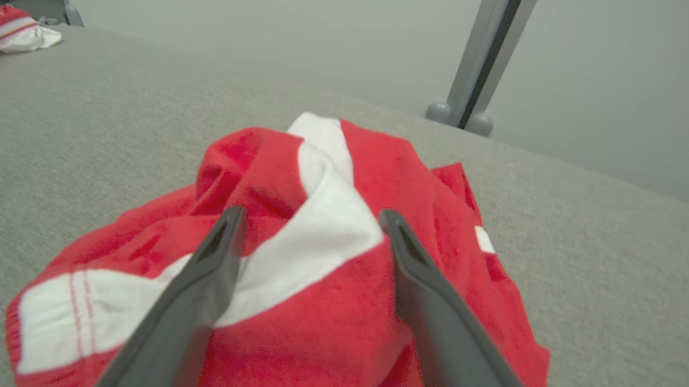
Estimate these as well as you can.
deeper object, the point at column 374, row 63 vs the point at column 626, row 107 ... The point at column 374, row 63
est. distance the point at column 669, row 24 to the point at column 611, row 383 ... 46.9 cm
the point at column 374, row 63 distance from the point at column 619, row 222 ... 44.9 cm
larger camera distance the point at column 611, row 383 or the point at column 476, row 160 ... The point at column 476, row 160
